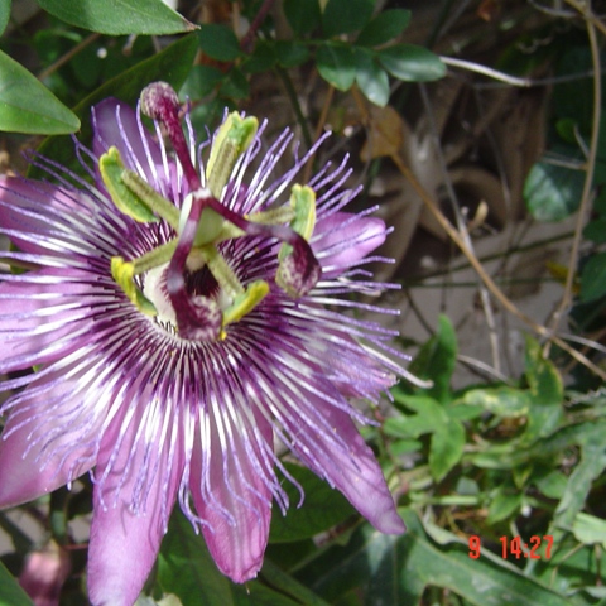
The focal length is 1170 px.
### Camera distance of the flower center? Answer in a sentence.
Looking through the camera, the flower center is about 21.0 centimeters away.

### Say how far the flower center at (201,229) is from the green stamen at (229,149). Answer in a sentence.
Going straight from the flower center at (201,229) to the green stamen at (229,149) covers 1.5 centimeters.

### distance camera the green stamen at (229,149)
Answer in a sentence.
The picture puts the green stamen at (229,149) at a depth of 21.1 centimeters.

### Estimate how far from the lens pixel (160,379) is. Tell me briefly.
Pixel (160,379) appears at a camera distance of 22.6 centimeters.

### Compute the depth of pixel (54,373) in camera coordinates. Answer in a sentence.
Relative to the camera, pixel (54,373) sits at a depth of 21.1 centimeters.

### Does pixel (72,229) sit beyond the 40 centimeters mark from the camera? Return a boolean.
False

